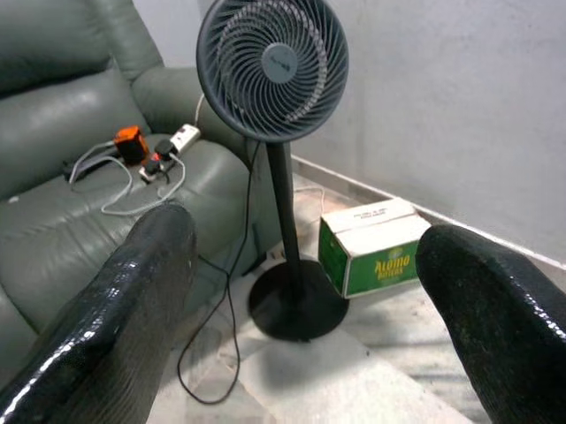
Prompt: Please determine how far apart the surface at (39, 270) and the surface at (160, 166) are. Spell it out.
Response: Thirty-six centimetres.

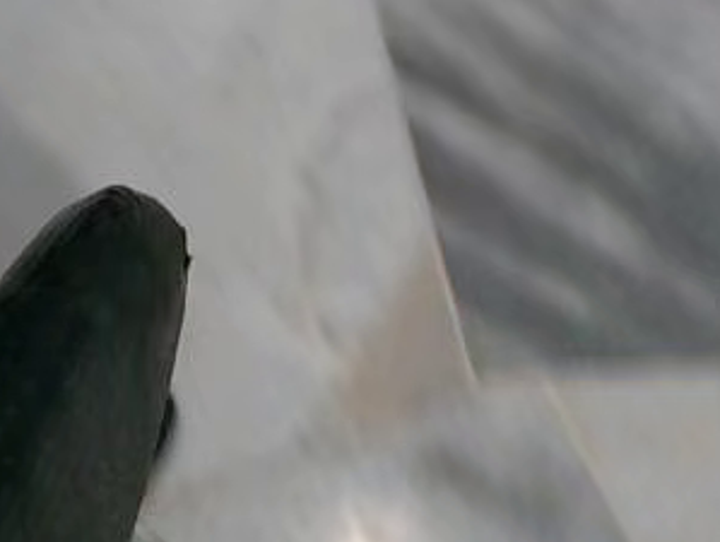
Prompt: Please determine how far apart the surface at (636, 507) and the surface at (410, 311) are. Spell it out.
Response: Twenty-two centimetres.

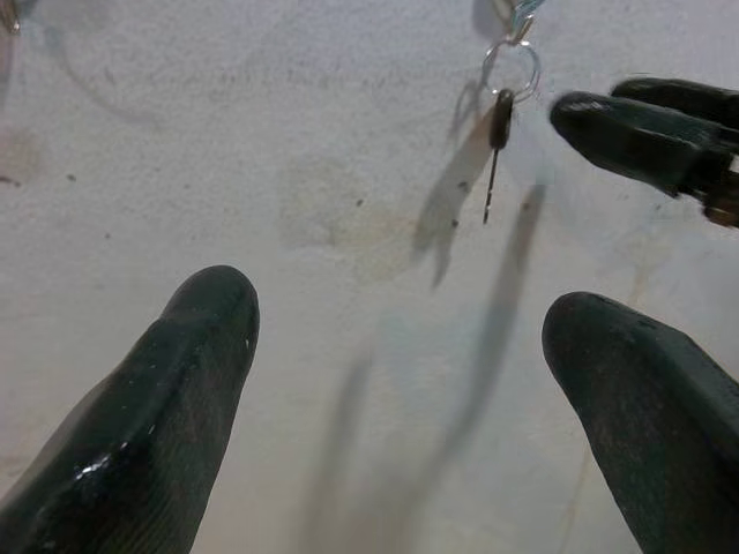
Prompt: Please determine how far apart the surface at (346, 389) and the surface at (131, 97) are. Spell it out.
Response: Twenty-two centimetres.

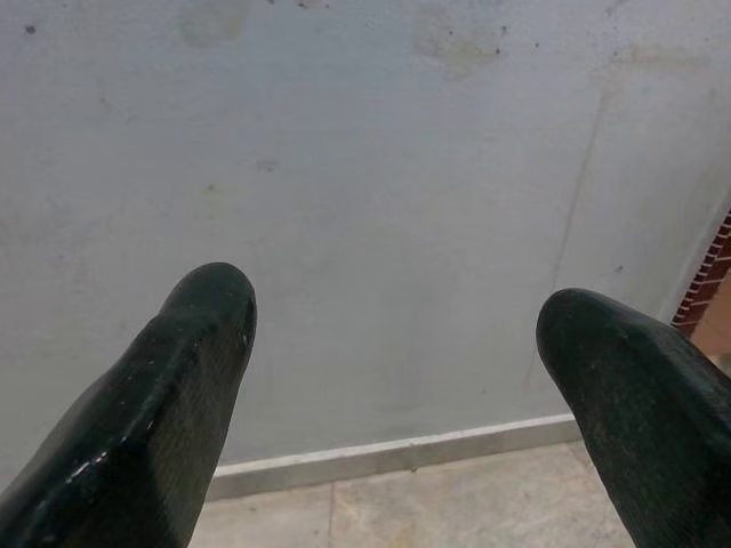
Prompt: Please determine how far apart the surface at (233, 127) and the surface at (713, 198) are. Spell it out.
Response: Eighty centimetres.

